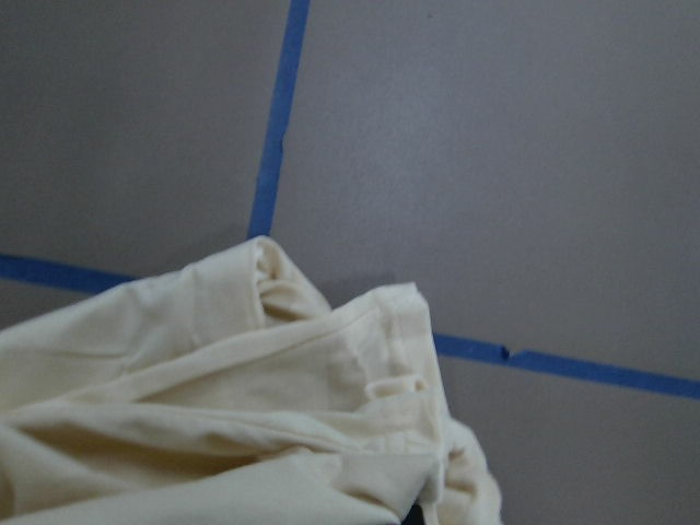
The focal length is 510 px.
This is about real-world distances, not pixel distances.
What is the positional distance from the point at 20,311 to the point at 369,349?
139 mm

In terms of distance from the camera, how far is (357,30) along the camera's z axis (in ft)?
0.904

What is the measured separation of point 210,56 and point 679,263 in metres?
0.284

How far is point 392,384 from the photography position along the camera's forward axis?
8.61 inches

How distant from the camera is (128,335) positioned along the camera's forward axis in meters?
0.196

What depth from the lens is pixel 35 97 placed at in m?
0.218

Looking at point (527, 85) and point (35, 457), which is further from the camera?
point (527, 85)

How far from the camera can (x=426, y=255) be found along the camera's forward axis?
25.0cm

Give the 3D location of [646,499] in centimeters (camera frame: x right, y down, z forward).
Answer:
(14.6, 11.8, 24.9)

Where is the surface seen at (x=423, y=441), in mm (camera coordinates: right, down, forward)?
(31, 76, 214)

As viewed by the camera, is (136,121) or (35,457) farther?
(136,121)

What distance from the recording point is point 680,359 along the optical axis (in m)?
0.277

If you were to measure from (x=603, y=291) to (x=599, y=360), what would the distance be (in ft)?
0.125

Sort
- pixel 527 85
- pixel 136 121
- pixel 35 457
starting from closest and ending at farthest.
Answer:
pixel 35 457 → pixel 136 121 → pixel 527 85

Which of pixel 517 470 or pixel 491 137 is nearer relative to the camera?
pixel 517 470

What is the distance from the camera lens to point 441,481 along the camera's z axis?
0.632 ft

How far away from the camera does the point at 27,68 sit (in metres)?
0.221

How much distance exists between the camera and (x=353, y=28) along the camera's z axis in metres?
0.275

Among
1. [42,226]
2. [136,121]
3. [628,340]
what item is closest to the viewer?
[42,226]

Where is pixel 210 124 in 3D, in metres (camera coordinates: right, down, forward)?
(-0.066, -0.064, 0.238)

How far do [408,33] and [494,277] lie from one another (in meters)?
0.145

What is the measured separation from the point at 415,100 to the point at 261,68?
0.271ft

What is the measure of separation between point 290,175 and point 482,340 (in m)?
0.123
